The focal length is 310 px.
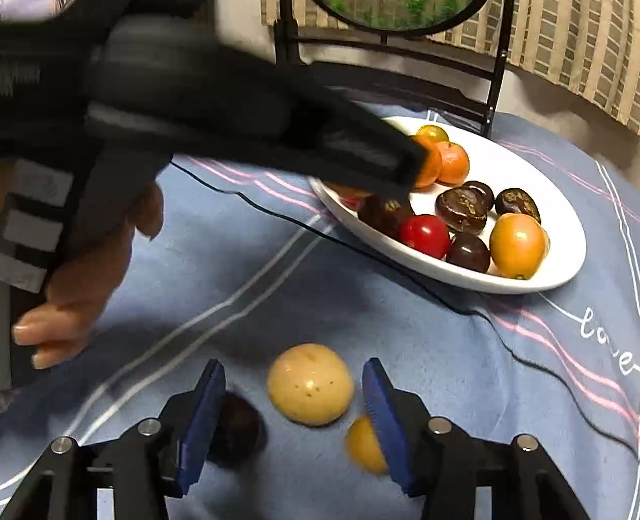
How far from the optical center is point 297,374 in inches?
4.80

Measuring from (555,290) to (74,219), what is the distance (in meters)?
0.282

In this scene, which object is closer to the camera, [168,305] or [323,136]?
[323,136]

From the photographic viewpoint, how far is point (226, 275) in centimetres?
19.6

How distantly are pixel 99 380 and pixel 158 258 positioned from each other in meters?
0.097

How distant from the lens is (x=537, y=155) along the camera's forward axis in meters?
0.350

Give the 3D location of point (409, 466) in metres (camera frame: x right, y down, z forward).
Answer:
(0.023, 0.050, 0.063)

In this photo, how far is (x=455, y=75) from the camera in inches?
33.77

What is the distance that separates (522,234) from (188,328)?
0.664 ft

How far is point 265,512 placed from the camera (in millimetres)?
100

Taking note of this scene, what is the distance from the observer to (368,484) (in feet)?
0.365

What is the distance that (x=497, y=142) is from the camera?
0.372 metres

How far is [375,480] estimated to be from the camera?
0.113m

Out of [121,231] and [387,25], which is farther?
[387,25]

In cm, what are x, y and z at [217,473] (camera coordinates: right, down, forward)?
(-4.5, 9.5, 11.1)

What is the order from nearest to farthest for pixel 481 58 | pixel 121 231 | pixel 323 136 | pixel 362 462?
pixel 323 136, pixel 121 231, pixel 362 462, pixel 481 58

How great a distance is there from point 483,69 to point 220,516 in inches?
20.24
